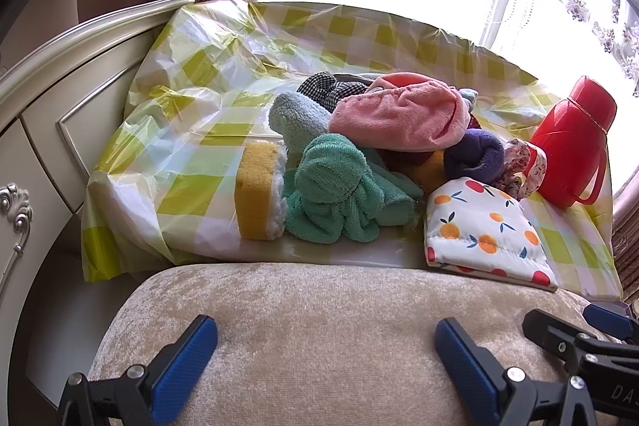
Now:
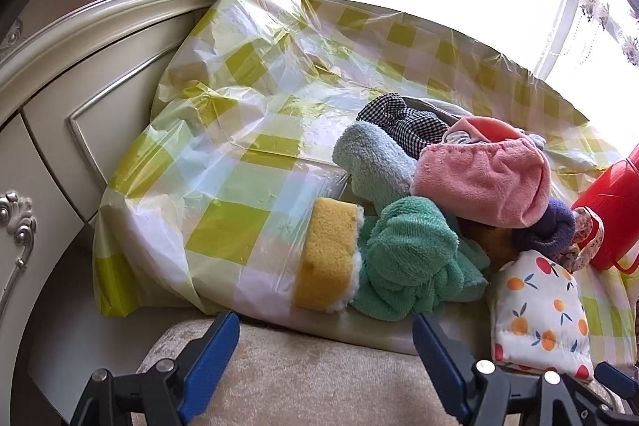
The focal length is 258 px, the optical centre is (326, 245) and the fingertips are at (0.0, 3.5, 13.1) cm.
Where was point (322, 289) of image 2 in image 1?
[254, 205]
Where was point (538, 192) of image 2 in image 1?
[451, 120]
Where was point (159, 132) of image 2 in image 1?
[132, 126]
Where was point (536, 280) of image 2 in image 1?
[465, 196]
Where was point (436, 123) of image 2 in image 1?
[360, 88]
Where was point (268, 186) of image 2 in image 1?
[222, 159]
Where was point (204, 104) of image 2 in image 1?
[167, 102]
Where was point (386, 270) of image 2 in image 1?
[308, 191]
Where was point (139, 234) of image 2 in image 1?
[119, 201]
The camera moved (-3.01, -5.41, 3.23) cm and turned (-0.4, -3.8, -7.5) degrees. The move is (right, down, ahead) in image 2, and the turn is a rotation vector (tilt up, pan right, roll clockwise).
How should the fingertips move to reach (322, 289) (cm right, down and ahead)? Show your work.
Match in image 1: (254, 205)
Lens distortion: small
Without the rotation = (254, 205) rotated by (0.4, 3.8, 7.5) degrees = (278, 196)
Disparity in y = 196 - 289 = -93 px
Pixels from centre = 196 - 245 = -49 px
Depth = (focal length * move down - pixels from centre * move ahead) / disparity = (258 * (-5.41) - (-49) * 3.23) / (-93) = (-1395.78 - (-158.27)) / (-93) = -1237.51 / (-93) = 13.3 cm
Right of the camera = (x - centre x) * depth / focal length = (322 - 326) * 13.3 / 258 = -0.2 cm
Down from the camera = (y - centre y) * depth / focal length = (289 - 245) * 13.3 / 258 = 2.3 cm
Offset = (right, down, depth) - fingertips = (-0.2, 2.3, 13.3) - (0.0, 3.5, 13.1) = (-0.2, -1.2, 0.2) cm
Is that point where the fingertips would close? maybe
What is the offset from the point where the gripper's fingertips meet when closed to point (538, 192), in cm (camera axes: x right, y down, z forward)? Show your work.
Match in image 1: (451, 120)
Lens distortion: too large to triangulate
Depth by eye: about 14.9 cm
Right of the camera: about 16.7 cm
Down from the camera: about -4.2 cm
Offset = (right, down, depth) - fingertips = (16.7, -4.2, 14.9) - (0.0, 3.5, 13.1) = (16.7, -7.7, 1.8) cm
Is that point where the fingertips would close? no
